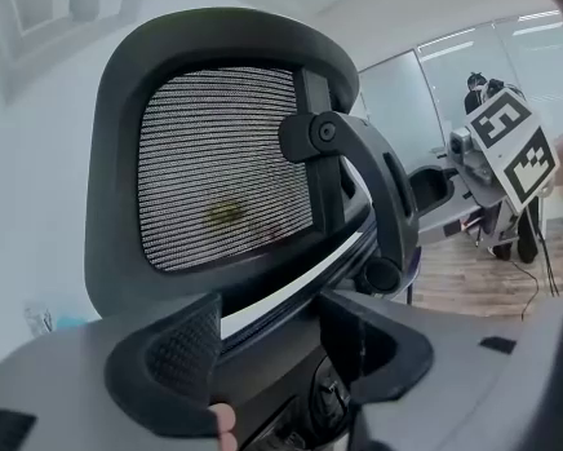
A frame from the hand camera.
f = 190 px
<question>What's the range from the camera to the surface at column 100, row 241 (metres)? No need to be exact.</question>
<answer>0.08 m from the camera.</answer>
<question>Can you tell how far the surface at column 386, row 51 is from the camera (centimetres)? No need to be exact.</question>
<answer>Approximately 161 cm.</answer>
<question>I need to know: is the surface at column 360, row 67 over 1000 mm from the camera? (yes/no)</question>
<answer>yes</answer>
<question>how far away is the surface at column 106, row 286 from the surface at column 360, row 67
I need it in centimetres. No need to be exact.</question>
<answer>Estimated: 298 cm.</answer>
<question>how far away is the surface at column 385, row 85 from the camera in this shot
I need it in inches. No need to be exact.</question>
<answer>About 74 in from the camera.</answer>
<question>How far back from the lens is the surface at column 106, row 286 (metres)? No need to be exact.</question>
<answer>Depth: 0.09 m.</answer>
